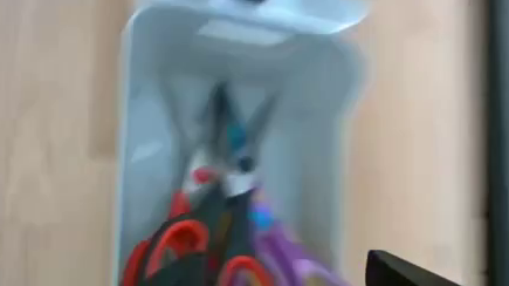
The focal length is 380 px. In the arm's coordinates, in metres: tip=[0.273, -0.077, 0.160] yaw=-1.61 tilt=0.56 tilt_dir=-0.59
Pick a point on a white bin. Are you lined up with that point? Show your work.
White bin: at (181, 47)
Where the gripper would land: (187, 251)
Offset right in the image ≈ -0.016 m
Offset up in the image ≈ 0.119 m
Image right, in the arm's axes = (cos(yaw), sin(yaw)) = (cos(-1.61), sin(-1.61)) = (-0.039, -0.999)
Image up, in the arm's axes = (-sin(yaw), cos(yaw)) = (0.999, -0.039)
Move = offset right × image right + offset up × image up = -0.016 × (-0.039, -0.999) + 0.119 × (0.999, -0.039) = (0.120, 0.011) m
New position = tip + move = (0.273, -0.077) + (0.120, 0.011) = (0.393, -0.066) m
Length of the move = √(0.120² + 0.011²) = 0.121 m
Lined up (within 0.02 m)? 0.121 ≥ 0.02, so no
